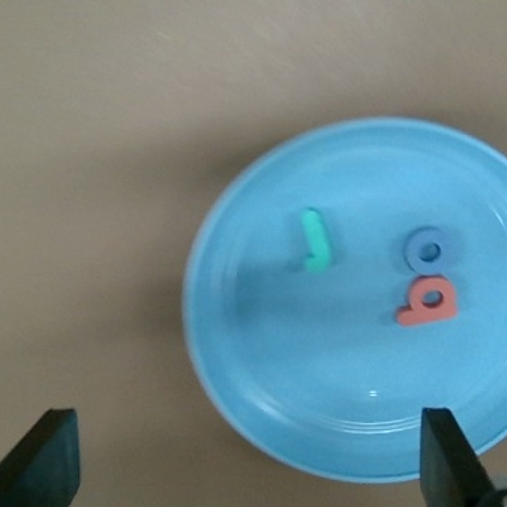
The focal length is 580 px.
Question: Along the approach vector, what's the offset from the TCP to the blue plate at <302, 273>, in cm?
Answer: 14.6 centimeters

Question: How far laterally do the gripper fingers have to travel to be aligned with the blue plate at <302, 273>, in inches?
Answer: 0.7 inches right

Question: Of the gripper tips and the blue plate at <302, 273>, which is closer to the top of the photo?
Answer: the blue plate at <302, 273>

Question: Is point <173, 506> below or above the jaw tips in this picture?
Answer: below

